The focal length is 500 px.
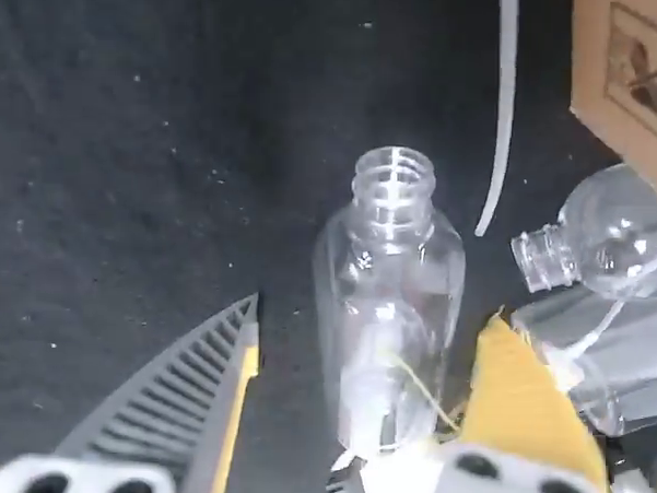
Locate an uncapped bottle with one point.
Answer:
(389,297)

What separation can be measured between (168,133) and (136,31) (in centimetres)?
2.5

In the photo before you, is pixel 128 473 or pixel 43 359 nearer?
pixel 128 473

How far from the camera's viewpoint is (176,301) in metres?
0.160

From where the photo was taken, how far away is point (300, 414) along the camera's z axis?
0.729ft

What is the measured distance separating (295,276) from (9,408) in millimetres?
117

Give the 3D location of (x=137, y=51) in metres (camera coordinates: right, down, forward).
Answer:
(-0.042, -0.042, 0.106)

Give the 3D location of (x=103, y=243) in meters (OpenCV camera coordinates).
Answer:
(-0.063, -0.001, 0.139)

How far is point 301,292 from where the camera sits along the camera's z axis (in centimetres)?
17.0

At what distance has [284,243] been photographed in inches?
6.03

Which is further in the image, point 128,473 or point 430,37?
point 430,37

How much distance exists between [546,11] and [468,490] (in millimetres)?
106

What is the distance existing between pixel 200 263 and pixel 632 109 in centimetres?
11.8

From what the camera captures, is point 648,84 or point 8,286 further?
point 8,286

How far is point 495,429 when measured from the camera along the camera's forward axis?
9.0 centimetres

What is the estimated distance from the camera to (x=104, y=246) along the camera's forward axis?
0.458 ft

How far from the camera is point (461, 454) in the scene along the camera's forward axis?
0.081 meters

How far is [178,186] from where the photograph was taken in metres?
0.132
